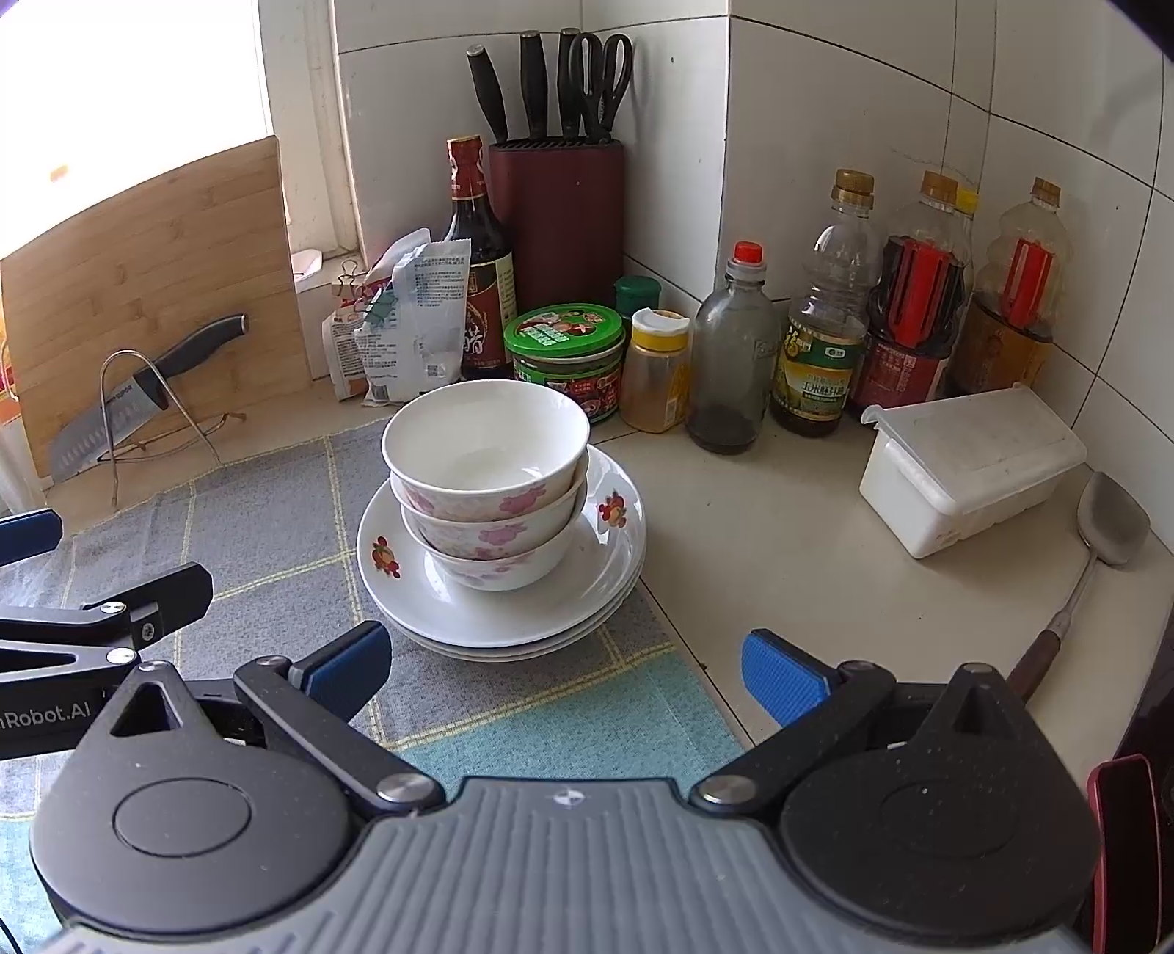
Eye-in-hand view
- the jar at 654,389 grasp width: 5.5 centimetres.
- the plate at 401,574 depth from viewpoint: 33.2 centimetres.
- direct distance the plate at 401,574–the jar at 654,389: 25.4 centimetres.
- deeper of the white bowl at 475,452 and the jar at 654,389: The jar.
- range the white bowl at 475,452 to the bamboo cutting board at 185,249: 36.0 centimetres.
